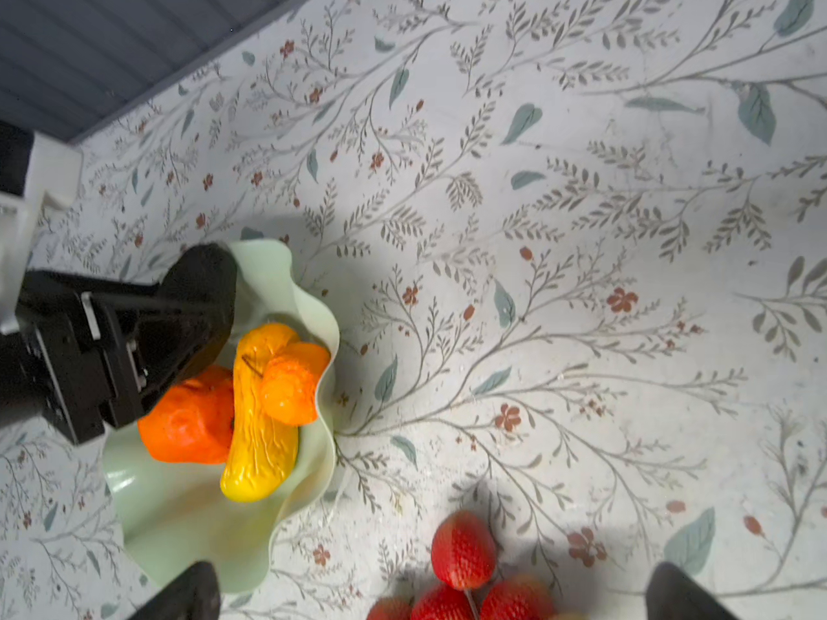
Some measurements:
If this photo were rotated 180 degrees, which side would the long yellow fruit at (256, 471) be on, right or left? right
If detections are sorted by top-left-origin y in descending order, which comes first, the small orange at (295, 369) or the long yellow fruit at (256, 471)? the long yellow fruit
